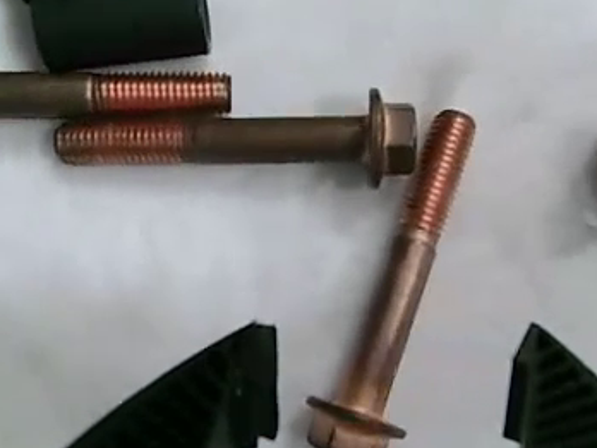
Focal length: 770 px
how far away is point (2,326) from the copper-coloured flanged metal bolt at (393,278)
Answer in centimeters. 8.3
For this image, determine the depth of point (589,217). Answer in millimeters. 169
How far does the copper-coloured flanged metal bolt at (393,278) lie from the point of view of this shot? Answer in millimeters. 160
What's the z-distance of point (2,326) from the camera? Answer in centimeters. 16.6
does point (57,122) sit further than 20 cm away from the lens No.
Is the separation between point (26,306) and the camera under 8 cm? No.
